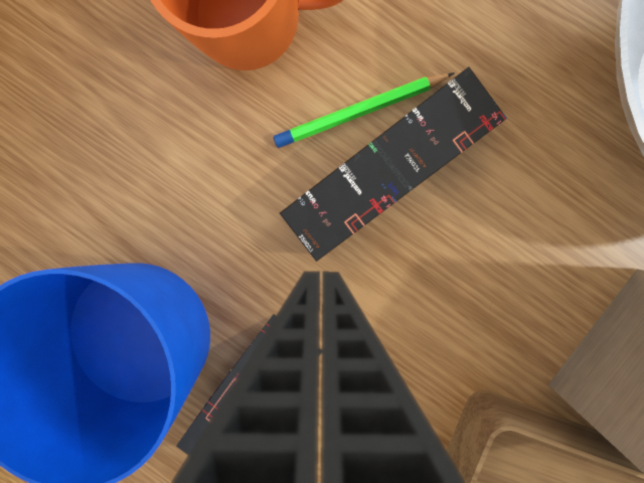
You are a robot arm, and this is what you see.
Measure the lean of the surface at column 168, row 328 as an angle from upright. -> Approx. 5 degrees
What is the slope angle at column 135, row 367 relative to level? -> Approx. 0 degrees
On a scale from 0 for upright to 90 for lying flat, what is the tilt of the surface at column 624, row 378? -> Approx. 0 degrees
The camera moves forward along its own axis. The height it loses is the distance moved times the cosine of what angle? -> Approx. 6 degrees
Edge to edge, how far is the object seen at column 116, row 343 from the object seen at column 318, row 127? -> Approx. 4.9 inches
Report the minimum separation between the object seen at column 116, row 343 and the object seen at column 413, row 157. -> Approx. 3.6 inches
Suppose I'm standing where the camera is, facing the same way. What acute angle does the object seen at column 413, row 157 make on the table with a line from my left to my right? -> Approx. 37 degrees
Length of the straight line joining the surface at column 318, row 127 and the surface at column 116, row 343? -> Approx. 9.1 inches
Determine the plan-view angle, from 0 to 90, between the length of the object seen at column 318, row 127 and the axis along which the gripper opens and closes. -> Approx. 21 degrees
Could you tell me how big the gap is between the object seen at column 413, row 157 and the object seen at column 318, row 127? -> Approx. 0.2 inches
